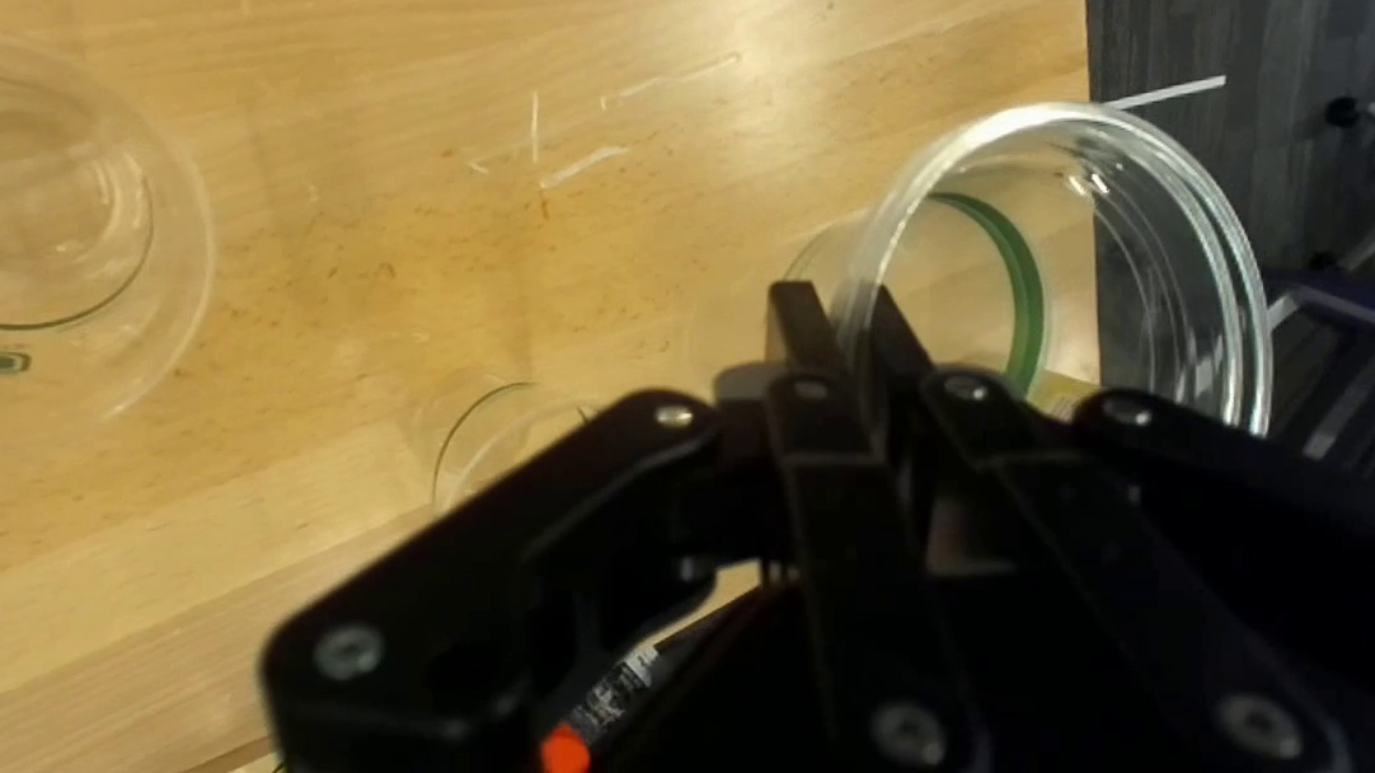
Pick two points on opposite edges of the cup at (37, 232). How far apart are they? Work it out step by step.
Real span ≈ 12.6 cm
Edge pixels: (37, 50), (37, 436)
Span in the image = 436 - 50 = 386 px
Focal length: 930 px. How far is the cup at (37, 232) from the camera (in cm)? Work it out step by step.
Distance from the camera = focal length · real span / span in the image = 930 · 12.6 / 386 = 30.4 cm
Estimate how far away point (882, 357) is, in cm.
14.1
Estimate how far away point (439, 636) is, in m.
0.08
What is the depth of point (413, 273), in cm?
36.5
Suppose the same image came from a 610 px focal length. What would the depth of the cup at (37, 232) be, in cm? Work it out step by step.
Distance from the camera = focal length · real span / span in the image = 610 · 12.6 / 386 = 19.9 cm
